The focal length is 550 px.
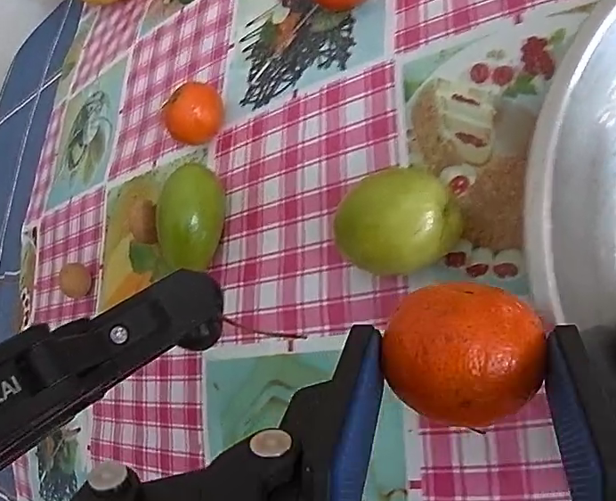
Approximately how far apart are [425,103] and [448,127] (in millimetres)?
17

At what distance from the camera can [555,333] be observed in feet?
0.339

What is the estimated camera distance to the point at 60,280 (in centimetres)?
36.8

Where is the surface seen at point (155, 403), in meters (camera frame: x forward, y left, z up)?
(0.302, 0.092, -0.088)

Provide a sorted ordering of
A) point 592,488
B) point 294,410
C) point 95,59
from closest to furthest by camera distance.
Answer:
point 592,488
point 294,410
point 95,59

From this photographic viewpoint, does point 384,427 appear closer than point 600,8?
No

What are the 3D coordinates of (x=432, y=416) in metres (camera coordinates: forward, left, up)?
(0.116, -0.026, -0.037)

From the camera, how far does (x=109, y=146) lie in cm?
41.3

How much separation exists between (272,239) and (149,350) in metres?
0.116

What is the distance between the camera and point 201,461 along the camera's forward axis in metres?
0.269

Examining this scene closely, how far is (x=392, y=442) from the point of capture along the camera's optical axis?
0.203 m

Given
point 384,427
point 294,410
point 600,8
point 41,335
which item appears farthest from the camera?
point 384,427

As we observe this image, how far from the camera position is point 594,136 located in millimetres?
158

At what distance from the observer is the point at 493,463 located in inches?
6.89

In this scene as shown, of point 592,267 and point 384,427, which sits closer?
point 592,267

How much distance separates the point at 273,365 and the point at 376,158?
0.105m

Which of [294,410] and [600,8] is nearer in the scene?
[294,410]

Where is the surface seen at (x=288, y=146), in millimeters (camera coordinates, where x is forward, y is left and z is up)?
(276, 11, 52)

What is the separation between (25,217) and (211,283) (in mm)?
419

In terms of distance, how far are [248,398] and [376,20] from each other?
197 mm

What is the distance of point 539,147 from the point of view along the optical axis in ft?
0.513

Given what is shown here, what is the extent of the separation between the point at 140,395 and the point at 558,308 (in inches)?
10.01

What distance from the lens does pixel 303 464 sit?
83mm
